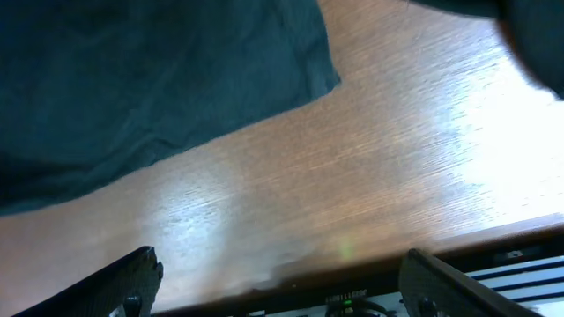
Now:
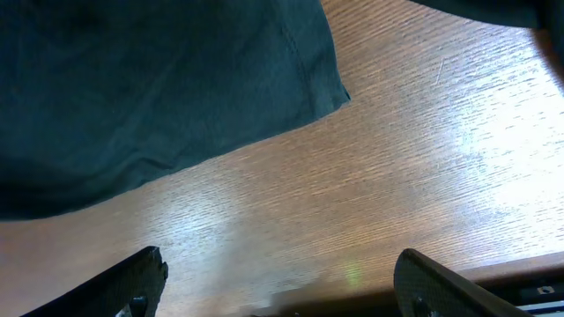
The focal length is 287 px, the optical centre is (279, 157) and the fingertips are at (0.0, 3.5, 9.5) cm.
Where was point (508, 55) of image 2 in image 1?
[475, 44]
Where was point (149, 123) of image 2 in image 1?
[161, 105]
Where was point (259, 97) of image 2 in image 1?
[262, 80]
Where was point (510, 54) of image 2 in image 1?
[477, 42]
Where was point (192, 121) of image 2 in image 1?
[201, 103]
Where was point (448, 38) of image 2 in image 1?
[425, 28]
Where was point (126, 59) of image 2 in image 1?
[142, 46]
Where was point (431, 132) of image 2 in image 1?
[412, 112]
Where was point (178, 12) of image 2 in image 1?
[190, 5]
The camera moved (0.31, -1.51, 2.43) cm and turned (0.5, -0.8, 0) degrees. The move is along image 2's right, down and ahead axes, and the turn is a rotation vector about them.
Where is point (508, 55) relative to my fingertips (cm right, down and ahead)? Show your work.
In image 1: (475, 44)
Lens distortion: small
Without the rotation = (475, 44) rotated by (-0.5, 0.8, 0) degrees = (480, 46)
Shift in x = 480 - 508 = -28 px
Pixels from centre = 480 - 279 = 201 px
Depth = (focal length * move right - pixels from centre * move ahead) / shift = (287 * 0.31 - 201 * 2.43) / (-28) = (88.97 - 488.43) / (-28) = -399.46 / (-28) = 14.3 cm
Right of the camera ~ 11.6 cm
Down from the camera ~ -5.1 cm
Offset = (right, down, depth) - fingertips = (11.6, -5.1, 14.3) - (0.0, 3.5, 9.5) = (11.6, -8.6, 4.8) cm
Between the fingers? no
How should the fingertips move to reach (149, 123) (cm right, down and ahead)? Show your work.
In image 1: (161, 105)
Lens distortion: small
Without the rotation = (161, 105) rotated by (-0.5, 0.8, 0) degrees = (166, 108)
Shift in x = 166 - 149 = 17 px
Pixels from centre = 166 - 279 = -113 px
Depth = (focal length * move right - pixels from centre * move ahead) / shift = (287 * 0.31 - (-113) * 2.43) / 17 = (88.97 - (-274.59)) / 17 = 363.56 / 17 = 21.4 cm
Right of the camera = (x - centre x) * depth / focal length = (149 - 279) * 21.4 / 287 = -9.7 cm
Down from the camera = (y - centre y) * depth / focal length = (123 - 157) * 21.4 / 287 = -2.5 cm
Offset = (right, down, depth) - fingertips = (-9.7, -2.5, 21.4) - (0.0, 3.5, 9.5) = (-9.7, -6.0, 11.9) cm
Between the fingers? no
